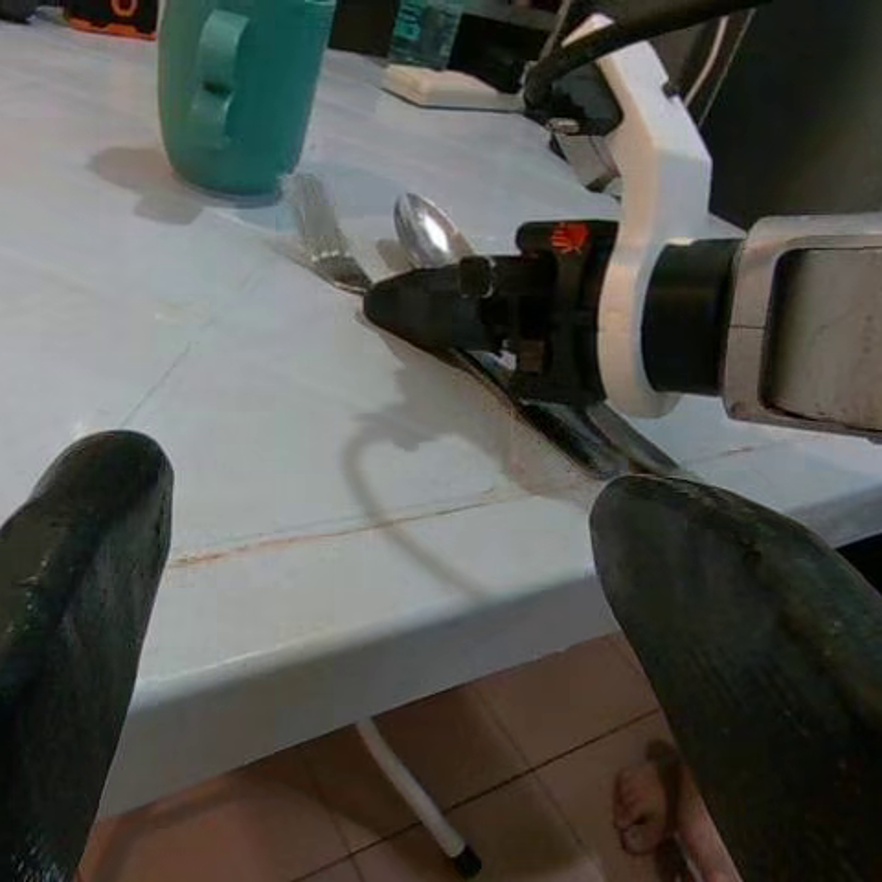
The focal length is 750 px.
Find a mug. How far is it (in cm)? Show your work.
Location: (232, 92)
Endpoints: (157, 77), (311, 103)
Apparent span = √((311 - 157)² + (103 - 77)²) = 156 px
True span ≈ 7.2 cm
Depth = focal length · true span / apparent span = 750 · 7.2 / 156 = 34.6 cm
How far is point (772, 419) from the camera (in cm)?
19.5
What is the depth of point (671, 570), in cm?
8.5
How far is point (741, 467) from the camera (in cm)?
26.4
